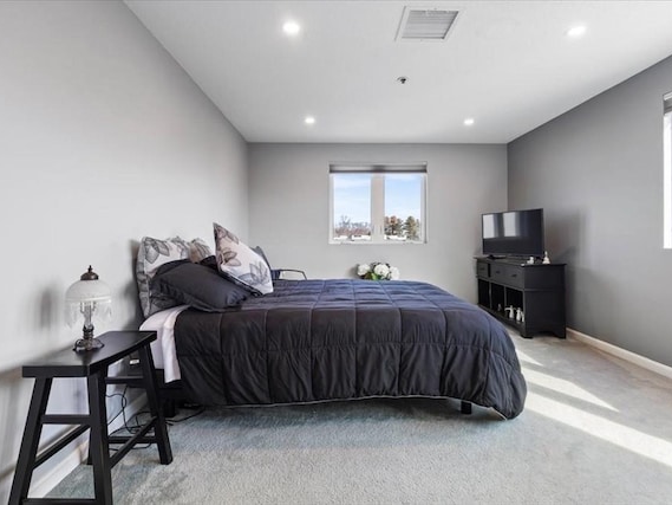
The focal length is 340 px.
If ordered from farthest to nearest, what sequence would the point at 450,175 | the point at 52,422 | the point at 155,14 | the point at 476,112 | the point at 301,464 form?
the point at 450,175, the point at 476,112, the point at 155,14, the point at 301,464, the point at 52,422

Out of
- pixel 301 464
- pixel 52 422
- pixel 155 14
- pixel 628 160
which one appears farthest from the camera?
pixel 628 160

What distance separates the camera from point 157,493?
59.5 inches

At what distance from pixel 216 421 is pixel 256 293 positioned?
0.87 m

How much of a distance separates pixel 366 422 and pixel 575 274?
10.1 ft

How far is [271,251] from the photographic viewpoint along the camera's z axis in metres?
5.10

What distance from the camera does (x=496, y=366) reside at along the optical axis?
6.43ft

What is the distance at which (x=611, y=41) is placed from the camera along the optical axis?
7.99 ft

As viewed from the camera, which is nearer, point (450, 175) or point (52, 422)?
point (52, 422)

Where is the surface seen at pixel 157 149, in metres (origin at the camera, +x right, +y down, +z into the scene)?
(-1.25, -0.72, 2.44)

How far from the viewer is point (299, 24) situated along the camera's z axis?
89.0 inches

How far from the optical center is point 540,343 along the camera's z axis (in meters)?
3.57

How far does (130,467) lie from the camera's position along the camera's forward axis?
5.52 ft

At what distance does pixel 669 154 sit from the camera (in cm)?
271

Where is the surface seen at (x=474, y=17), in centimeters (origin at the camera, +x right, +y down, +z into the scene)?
(89, -151, 219)

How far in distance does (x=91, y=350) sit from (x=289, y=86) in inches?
105

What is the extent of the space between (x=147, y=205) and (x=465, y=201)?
14.0 ft

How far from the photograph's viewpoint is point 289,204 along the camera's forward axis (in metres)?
5.08

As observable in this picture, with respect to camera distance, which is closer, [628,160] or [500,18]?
[500,18]

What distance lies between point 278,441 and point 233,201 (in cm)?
306

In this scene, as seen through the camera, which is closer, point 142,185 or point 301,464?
point 301,464

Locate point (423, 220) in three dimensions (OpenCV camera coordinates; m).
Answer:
(1.34, -0.49, 5.20)

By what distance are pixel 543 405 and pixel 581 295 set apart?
1.98 meters
